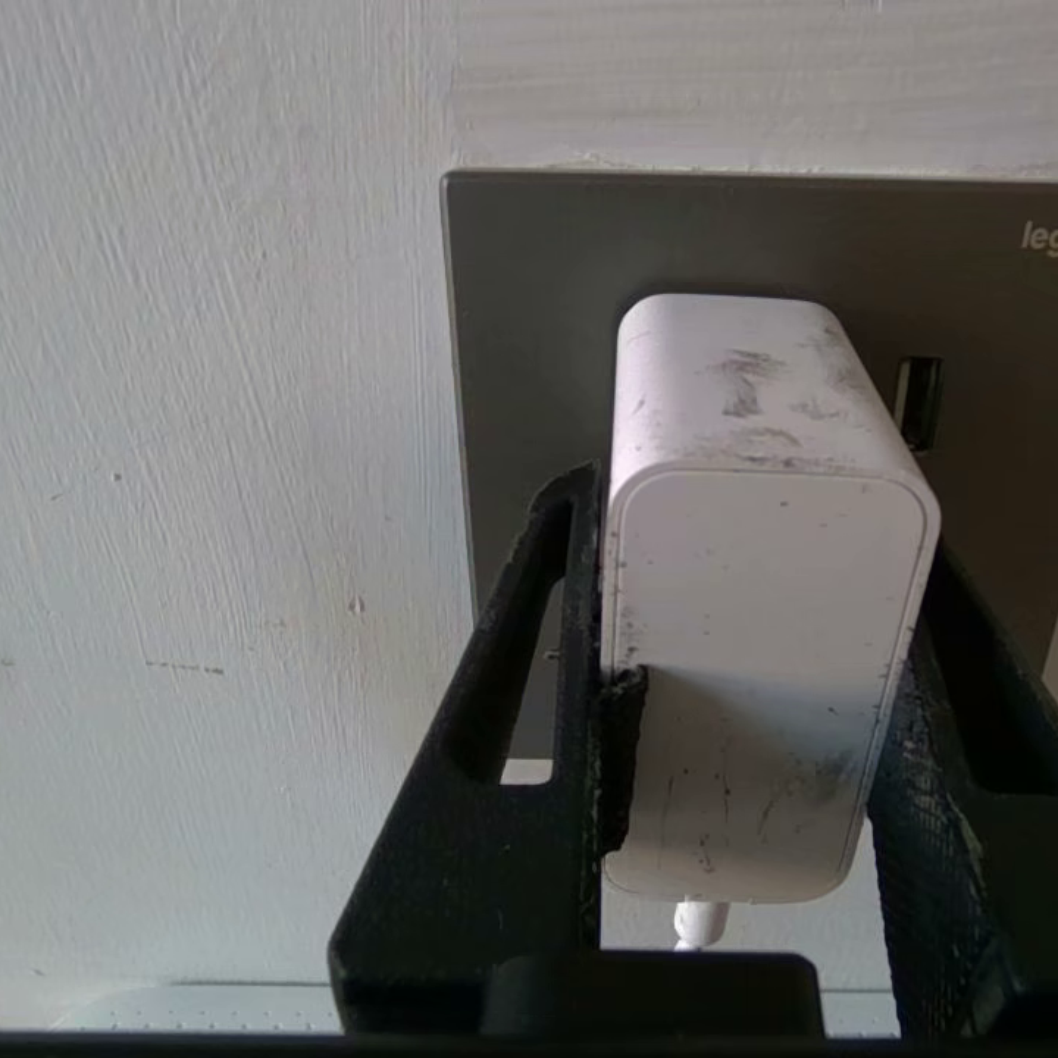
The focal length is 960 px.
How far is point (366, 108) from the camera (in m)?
0.130
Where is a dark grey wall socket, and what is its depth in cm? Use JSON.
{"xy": [974, 276], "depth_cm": 12.6}
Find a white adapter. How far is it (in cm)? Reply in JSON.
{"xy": [773, 509], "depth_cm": 8.8}
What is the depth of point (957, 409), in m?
0.135
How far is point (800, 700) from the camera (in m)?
0.099
